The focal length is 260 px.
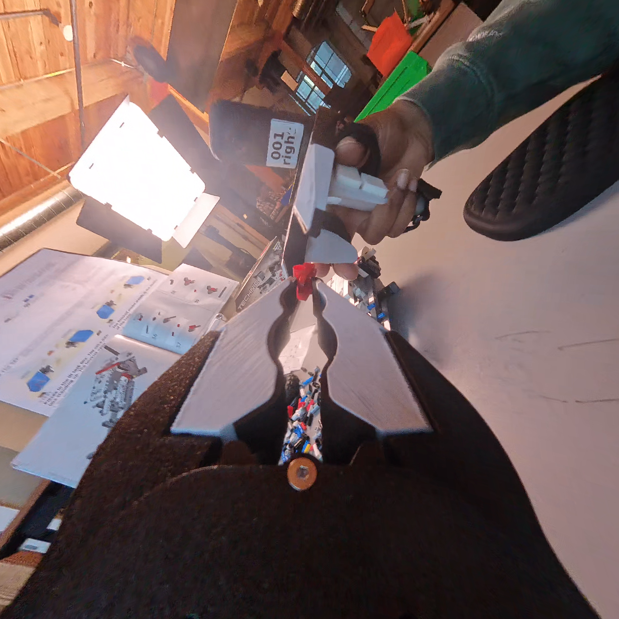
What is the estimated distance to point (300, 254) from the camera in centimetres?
18.7

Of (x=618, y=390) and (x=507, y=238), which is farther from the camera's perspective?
(x=507, y=238)

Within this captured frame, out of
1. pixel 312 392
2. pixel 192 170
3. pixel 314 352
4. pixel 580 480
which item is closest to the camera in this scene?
pixel 580 480

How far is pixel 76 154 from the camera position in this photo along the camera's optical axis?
3586 mm

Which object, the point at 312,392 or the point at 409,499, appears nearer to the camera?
the point at 409,499

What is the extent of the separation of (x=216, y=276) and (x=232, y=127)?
35.9 centimetres

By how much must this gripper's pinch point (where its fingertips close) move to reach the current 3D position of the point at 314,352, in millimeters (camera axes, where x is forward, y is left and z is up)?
(312, -8, -91)

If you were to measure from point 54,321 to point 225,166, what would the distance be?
1.824ft

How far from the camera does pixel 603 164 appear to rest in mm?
204

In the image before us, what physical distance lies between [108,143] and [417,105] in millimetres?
598

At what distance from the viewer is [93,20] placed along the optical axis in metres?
2.793

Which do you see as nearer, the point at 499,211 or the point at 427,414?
the point at 427,414

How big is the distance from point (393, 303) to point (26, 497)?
3.983m

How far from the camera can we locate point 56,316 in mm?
440

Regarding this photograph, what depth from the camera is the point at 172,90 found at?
11.746 ft

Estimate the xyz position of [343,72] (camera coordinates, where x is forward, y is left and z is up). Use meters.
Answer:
(4.885, -0.646, 4.460)

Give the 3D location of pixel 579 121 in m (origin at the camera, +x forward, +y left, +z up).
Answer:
(0.243, -0.252, 0.176)

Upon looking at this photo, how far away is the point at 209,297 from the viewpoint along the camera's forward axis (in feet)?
1.649

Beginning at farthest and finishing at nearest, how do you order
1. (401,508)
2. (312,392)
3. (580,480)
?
1. (312,392)
2. (580,480)
3. (401,508)

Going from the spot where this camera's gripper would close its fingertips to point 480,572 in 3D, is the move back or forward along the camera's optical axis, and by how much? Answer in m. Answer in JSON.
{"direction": "back", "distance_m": 0.112}

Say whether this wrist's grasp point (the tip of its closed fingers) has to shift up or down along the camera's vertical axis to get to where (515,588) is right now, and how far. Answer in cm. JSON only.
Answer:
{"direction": "down", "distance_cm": 5.6}

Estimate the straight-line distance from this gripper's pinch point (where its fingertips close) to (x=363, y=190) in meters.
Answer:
0.069

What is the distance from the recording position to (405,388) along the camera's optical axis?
75 millimetres

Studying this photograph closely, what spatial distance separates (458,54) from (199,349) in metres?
0.301

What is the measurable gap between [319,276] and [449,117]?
17.3cm

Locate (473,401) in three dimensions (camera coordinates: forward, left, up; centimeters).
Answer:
(20.1, -12.7, -7.1)

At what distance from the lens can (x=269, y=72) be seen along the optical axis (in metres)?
4.899
